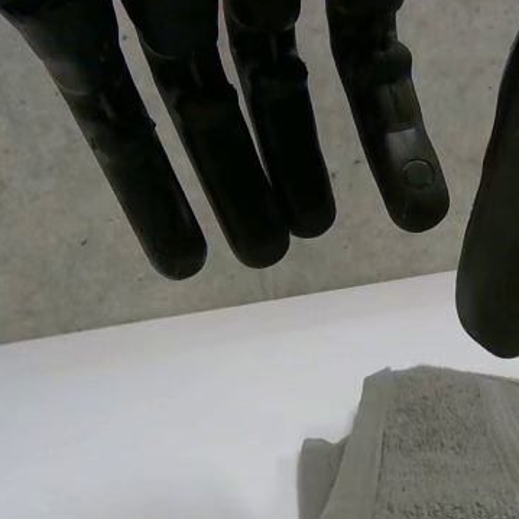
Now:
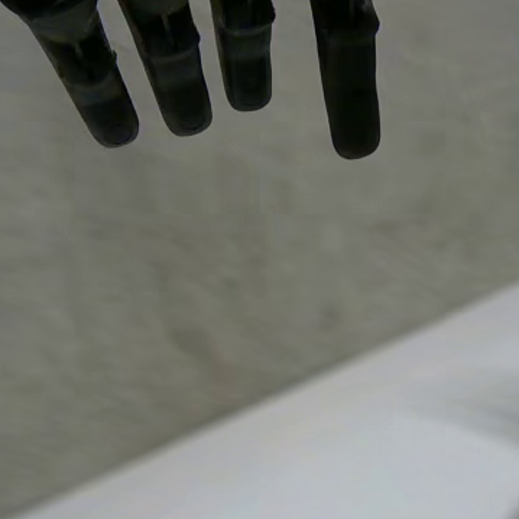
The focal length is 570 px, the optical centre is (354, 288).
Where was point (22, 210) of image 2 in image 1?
hidden
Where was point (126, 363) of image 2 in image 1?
hidden
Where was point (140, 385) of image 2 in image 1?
hidden
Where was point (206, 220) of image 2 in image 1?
[339, 124]
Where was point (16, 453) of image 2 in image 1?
[143, 282]
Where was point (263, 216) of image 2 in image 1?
hidden
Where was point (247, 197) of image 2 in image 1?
hidden
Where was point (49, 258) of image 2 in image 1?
hidden
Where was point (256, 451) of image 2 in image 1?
[354, 319]
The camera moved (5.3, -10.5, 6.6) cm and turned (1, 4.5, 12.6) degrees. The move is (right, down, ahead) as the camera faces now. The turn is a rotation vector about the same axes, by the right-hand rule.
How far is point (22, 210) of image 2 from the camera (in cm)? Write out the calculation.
Same point in image 1: hidden, so can't triangulate
Depth by eye ≈ 56.9 cm
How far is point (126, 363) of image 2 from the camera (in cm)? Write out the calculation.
Same point in image 1: hidden, so can't triangulate
Depth by eye ≈ 62.9 cm
